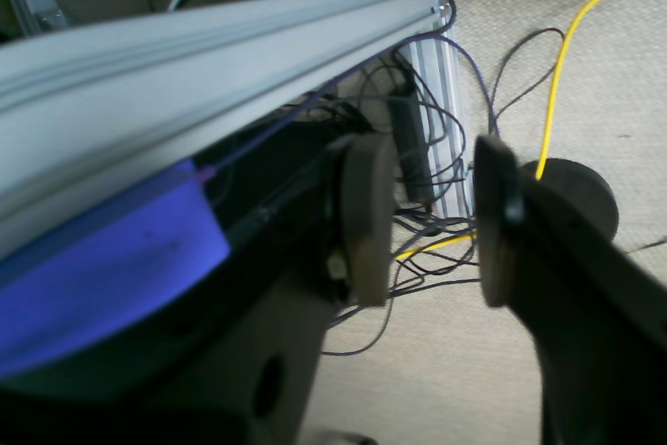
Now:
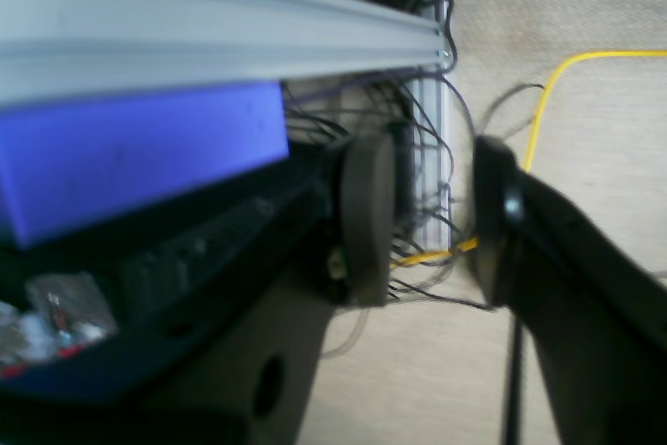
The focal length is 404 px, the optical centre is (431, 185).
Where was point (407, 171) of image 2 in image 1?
[415, 144]
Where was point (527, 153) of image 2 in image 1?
[547, 110]
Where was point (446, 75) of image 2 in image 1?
[446, 32]
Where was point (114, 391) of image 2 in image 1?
on the gripper
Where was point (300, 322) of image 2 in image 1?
on the gripper
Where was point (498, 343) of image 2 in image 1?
hidden
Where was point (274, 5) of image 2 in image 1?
[173, 54]
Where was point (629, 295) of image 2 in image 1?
on the gripper
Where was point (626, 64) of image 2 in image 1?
out of view
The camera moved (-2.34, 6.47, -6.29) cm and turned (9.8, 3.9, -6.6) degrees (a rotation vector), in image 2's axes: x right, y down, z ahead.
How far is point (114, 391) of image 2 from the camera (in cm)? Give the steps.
Match in image 1: it moves with the camera, so can't triangulate
Depth by eye: about 4.3 cm
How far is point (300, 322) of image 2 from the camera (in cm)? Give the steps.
Match in image 1: it moves with the camera, so can't triangulate
Depth by eye: about 8.1 cm
